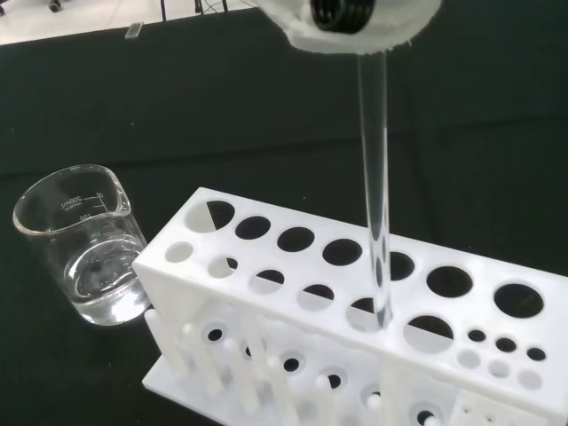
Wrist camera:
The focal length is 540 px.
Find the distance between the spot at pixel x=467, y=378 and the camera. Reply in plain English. 23.0 cm from the camera.
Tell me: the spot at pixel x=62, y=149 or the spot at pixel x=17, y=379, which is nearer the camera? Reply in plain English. The spot at pixel x=17, y=379 is closest.
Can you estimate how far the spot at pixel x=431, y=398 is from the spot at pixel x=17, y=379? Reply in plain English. roughly 27.4 cm
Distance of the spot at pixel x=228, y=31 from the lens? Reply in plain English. 73.4 cm from the camera.
